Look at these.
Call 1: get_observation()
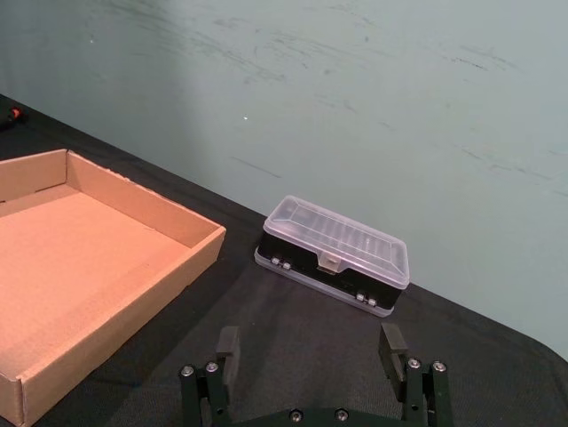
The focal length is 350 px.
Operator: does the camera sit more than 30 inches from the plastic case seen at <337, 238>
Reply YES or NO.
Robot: NO
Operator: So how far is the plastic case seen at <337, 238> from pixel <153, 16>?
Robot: 24.5 inches
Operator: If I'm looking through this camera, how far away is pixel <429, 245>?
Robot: 26.1 inches
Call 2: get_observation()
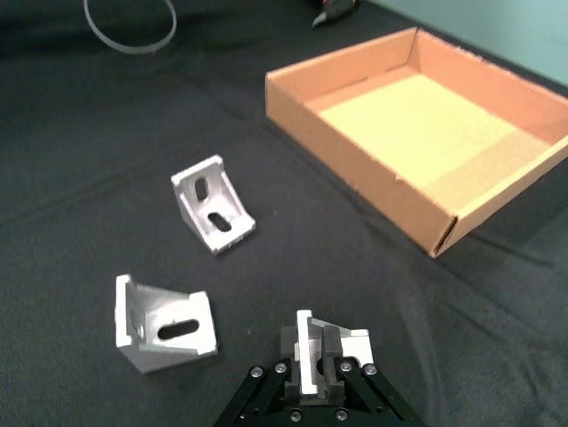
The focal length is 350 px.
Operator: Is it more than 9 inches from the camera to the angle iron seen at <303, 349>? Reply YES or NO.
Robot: NO
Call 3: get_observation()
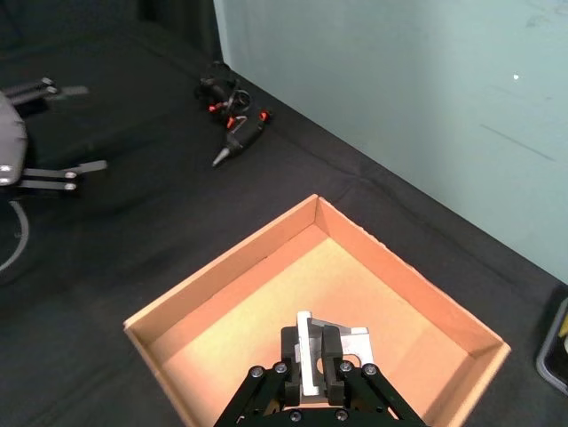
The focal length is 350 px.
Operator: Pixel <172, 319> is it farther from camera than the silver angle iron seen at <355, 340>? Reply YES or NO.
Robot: YES
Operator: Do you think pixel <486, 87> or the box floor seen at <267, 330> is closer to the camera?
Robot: the box floor seen at <267, 330>
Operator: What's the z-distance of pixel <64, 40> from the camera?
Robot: 23.5 inches
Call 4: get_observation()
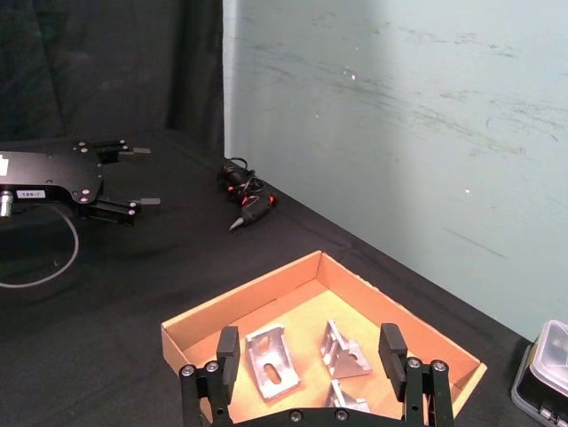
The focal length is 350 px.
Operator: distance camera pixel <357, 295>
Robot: 15.2 inches
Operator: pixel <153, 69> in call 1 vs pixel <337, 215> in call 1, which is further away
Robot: pixel <153, 69> in call 1
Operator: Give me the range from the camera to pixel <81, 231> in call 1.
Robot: 12.8 inches
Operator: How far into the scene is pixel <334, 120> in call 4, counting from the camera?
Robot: 32.6 inches
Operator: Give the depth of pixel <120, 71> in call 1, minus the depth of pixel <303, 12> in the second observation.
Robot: 10.5 inches
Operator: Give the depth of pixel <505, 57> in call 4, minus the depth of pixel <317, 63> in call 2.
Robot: 9.1 inches
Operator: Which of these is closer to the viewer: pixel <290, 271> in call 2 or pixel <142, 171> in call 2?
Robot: pixel <290, 271> in call 2
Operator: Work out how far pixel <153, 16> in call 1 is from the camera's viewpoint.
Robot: 27.4 inches
